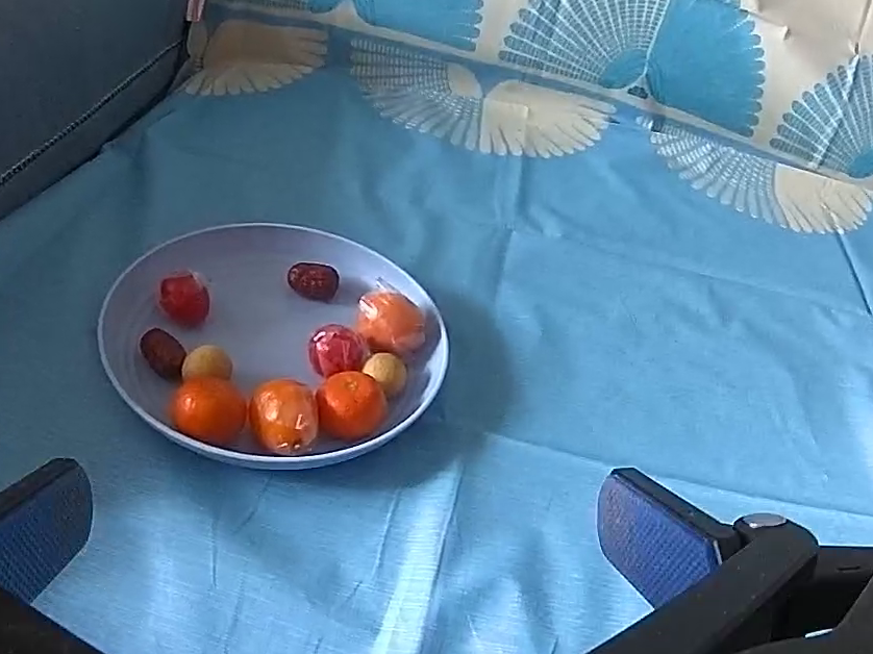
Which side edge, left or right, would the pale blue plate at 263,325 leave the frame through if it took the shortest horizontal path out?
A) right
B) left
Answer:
B
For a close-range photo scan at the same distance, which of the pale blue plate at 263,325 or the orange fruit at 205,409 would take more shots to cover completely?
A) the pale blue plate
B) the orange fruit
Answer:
A
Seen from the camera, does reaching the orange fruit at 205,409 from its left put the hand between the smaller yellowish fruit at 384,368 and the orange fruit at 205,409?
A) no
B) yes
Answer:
A
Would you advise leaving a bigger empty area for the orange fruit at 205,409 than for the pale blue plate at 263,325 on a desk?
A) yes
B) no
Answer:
B
